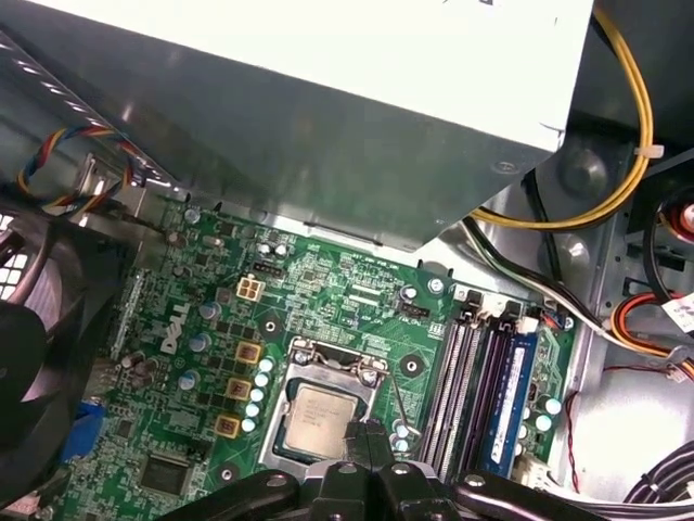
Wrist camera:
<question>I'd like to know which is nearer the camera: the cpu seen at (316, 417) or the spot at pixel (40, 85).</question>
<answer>spot at pixel (40, 85)</answer>
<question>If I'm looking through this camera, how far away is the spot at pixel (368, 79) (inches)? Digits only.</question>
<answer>3.4</answer>
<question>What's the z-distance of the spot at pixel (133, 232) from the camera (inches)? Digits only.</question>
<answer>7.6</answer>
